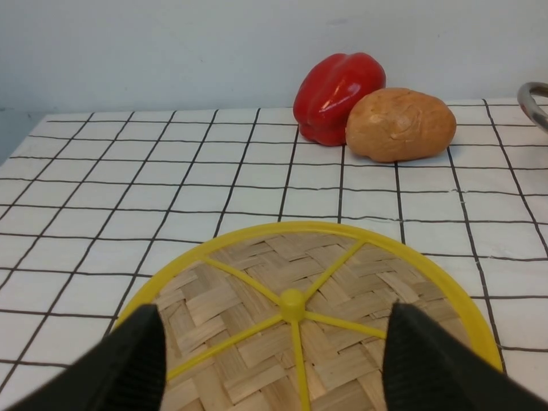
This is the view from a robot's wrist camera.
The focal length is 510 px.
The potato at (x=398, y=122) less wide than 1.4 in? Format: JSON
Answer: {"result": false}
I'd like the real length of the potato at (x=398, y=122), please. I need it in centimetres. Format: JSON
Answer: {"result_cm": 9.3}
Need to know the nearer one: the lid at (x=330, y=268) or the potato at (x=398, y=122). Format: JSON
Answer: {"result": "lid"}
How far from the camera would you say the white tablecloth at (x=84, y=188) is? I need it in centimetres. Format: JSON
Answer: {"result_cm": 46.7}
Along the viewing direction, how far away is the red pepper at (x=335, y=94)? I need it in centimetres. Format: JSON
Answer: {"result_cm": 45.7}
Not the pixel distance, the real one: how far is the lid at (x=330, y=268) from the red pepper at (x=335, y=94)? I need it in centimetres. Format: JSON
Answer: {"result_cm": 19.8}
